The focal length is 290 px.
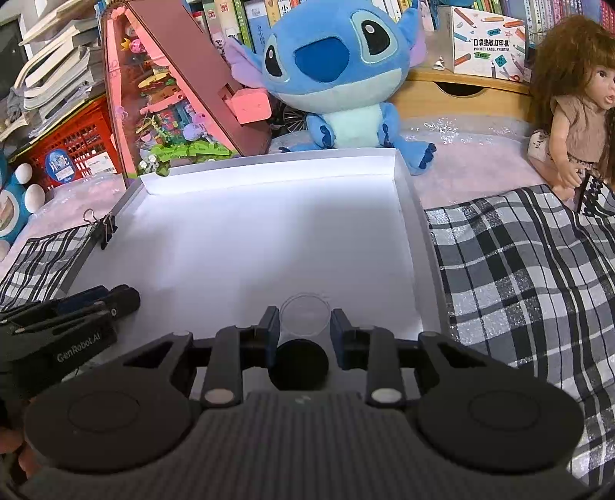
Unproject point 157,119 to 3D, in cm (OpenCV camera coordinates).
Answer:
(-16.7, -14.3, 27.2)

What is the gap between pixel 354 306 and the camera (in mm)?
180

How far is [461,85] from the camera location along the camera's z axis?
0.290 m

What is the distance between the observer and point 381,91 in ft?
0.752

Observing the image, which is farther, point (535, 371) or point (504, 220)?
point (504, 220)

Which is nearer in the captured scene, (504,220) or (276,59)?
(504,220)

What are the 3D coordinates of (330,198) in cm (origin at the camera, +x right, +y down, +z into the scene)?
(2.3, -4.2, 25.4)

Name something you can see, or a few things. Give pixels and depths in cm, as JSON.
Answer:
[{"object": "white tray", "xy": [417, 231], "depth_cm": 19.0}, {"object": "blue plush", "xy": [338, 77], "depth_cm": 21.1}, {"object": "pale pink cover", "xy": [473, 173], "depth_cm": 26.0}]

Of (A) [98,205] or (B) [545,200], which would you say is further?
(A) [98,205]

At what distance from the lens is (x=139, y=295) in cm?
20.8

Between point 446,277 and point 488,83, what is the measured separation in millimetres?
289

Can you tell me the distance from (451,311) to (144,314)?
0.734 ft

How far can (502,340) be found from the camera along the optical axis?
0.450ft

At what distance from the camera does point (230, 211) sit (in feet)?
0.861

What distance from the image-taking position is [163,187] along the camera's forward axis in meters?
0.304

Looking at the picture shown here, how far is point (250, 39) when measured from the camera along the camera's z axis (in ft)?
1.037

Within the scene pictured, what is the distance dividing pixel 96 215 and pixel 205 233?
210mm

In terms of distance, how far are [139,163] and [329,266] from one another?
0.269 m
